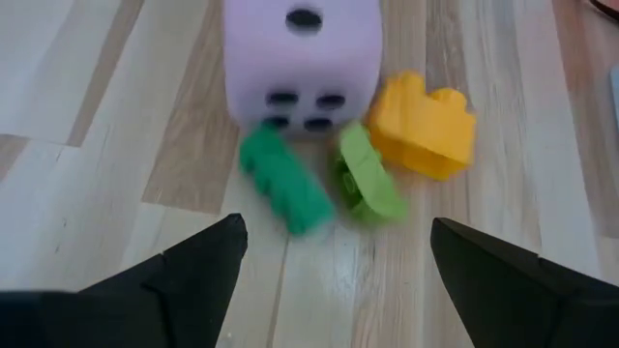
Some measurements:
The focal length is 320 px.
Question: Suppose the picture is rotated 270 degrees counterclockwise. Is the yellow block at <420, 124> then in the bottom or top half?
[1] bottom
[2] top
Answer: 1

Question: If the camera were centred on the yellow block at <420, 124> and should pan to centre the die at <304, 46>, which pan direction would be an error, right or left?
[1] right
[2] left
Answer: 1

